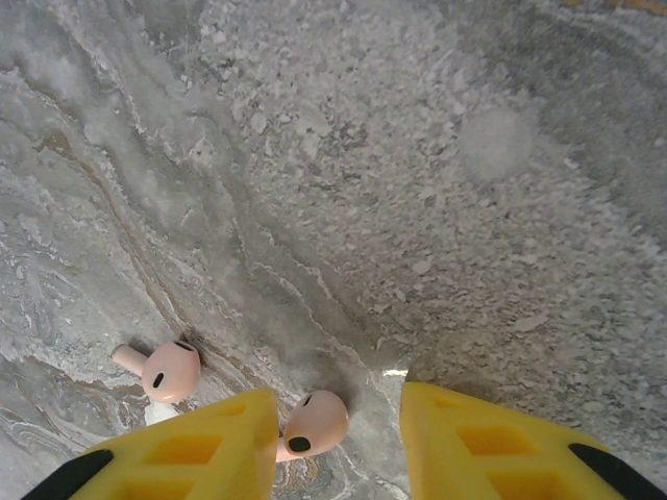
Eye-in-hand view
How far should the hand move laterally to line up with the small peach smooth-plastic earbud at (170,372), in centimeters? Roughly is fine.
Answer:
5cm left.
